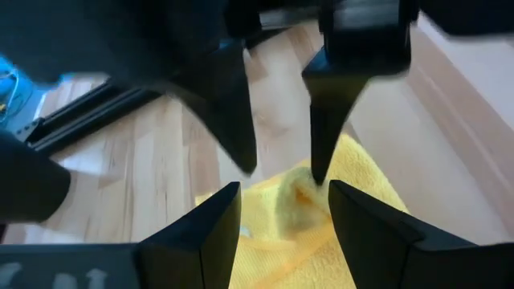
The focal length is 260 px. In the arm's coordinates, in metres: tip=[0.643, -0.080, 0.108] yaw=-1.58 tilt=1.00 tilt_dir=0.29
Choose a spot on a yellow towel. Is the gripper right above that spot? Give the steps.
Yellow towel: pixel (290, 257)
Going straight down, the gripper lands at: (283, 192)
Gap right in the image ≈ -0.031 m (as if seen from straight overhead; perspective puts the point's pixel right of the landing spot)
Gap up in the image ≈ -0.006 m
Image right, in the arm's axes = (cos(yaw), sin(yaw)) = (cos(-1.58), sin(-1.58)) = (-0.009, -1.000)
Image up, in the arm's axes = (-sin(yaw), cos(yaw)) = (1.000, -0.009)
Move = gap right × image right + gap up × image up = -0.031 × (-0.009, -1.000) + (-0.006) × (1.000, -0.009) = (-0.006, 0.031) m
Goal = tip + move = (0.643, -0.080) + (-0.006, 0.031) = (0.637, -0.049) m
Length of the move = √((-0.006)² + 0.031²) = 0.032 m
Lined up (within 0.02 m)? 0.032 ≥ 0.02, so no
